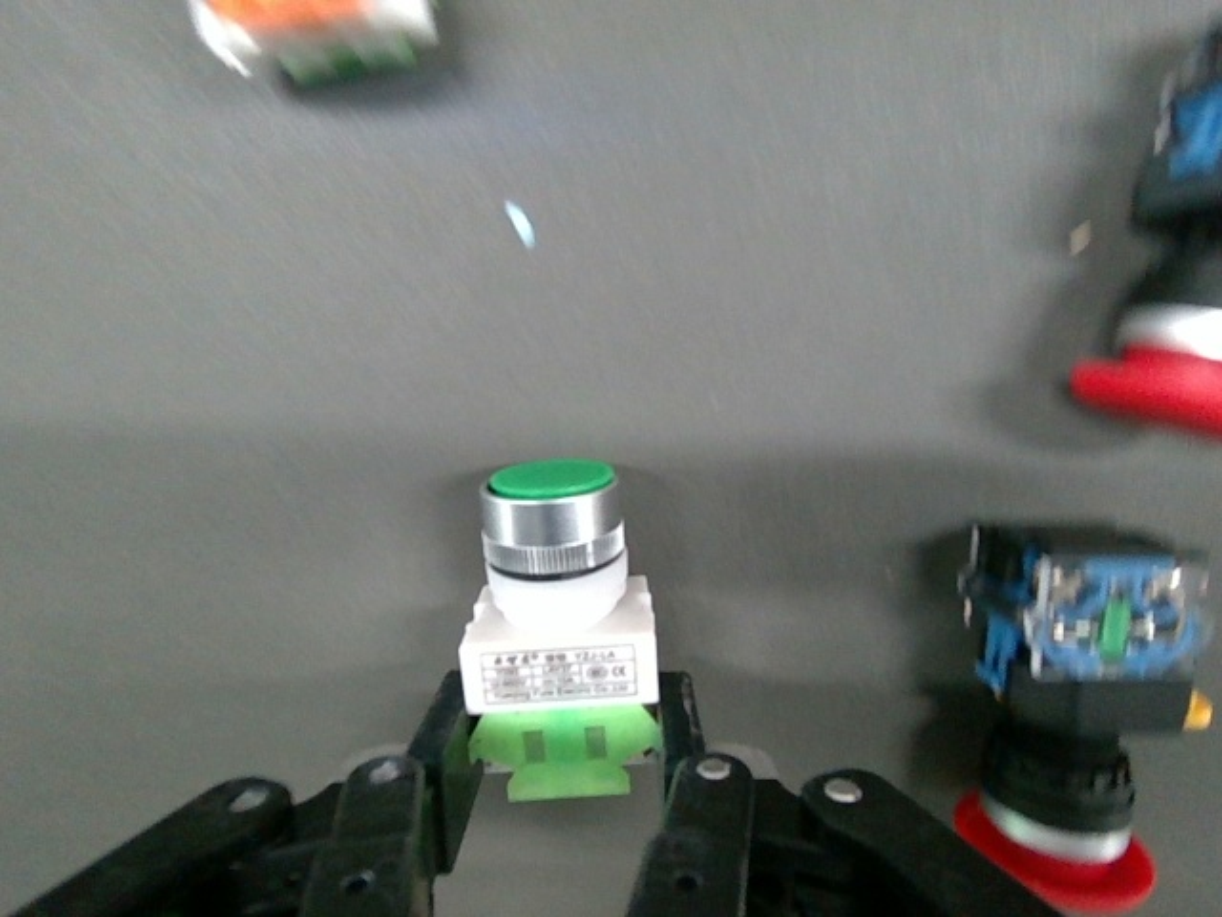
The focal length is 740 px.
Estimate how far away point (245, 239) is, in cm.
14.8
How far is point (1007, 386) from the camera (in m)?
0.160
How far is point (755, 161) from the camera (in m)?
0.148
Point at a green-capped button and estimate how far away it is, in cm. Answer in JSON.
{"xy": [554, 478], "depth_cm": 14.4}
